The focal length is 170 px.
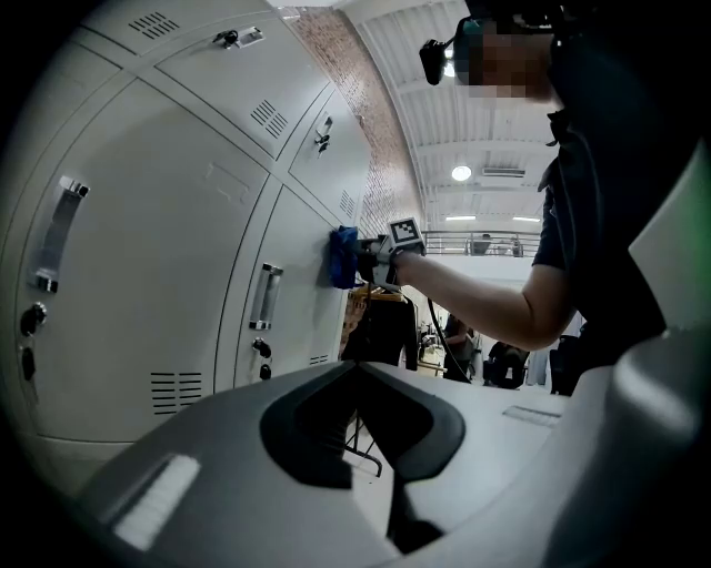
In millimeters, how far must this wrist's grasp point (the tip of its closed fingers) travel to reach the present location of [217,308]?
204

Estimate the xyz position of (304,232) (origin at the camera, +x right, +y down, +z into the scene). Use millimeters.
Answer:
(-101, -100, 321)

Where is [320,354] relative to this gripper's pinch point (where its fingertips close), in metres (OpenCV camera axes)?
(-0.093, 0.123, 0.275)

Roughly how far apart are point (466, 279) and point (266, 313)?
0.375 meters

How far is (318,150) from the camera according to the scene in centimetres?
33.1

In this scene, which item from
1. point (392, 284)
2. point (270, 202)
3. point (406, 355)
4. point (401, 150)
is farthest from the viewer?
point (401, 150)

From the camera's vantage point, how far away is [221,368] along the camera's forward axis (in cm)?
18.2

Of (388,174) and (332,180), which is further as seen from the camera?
(388,174)

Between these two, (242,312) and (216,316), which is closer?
(216,316)

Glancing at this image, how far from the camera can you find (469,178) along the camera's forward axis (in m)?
3.756

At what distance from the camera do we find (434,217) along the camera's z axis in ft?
16.717

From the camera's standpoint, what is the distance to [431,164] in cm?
378.1

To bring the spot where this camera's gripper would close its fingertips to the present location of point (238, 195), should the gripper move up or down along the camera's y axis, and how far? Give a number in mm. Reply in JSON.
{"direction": "up", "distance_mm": 177}

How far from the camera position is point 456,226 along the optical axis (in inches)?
194.93

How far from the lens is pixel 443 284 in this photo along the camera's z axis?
314mm

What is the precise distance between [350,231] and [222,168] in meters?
0.293

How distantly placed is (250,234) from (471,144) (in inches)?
210.98

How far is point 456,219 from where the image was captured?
4.743 m

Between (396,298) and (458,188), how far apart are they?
4831 millimetres

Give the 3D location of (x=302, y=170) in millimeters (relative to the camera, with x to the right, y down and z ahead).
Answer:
(-108, -230, 298)

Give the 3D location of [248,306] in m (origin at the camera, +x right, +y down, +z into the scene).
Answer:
(-0.160, 0.037, 0.224)

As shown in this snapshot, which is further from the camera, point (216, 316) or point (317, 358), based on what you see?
point (317, 358)

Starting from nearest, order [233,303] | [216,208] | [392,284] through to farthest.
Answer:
[216,208] < [233,303] < [392,284]

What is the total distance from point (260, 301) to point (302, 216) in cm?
18.1

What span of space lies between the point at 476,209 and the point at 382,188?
419.9 centimetres

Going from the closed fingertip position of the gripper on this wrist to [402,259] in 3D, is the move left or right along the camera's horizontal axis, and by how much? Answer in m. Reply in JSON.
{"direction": "right", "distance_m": 0.093}

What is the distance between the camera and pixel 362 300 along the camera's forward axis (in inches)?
56.04
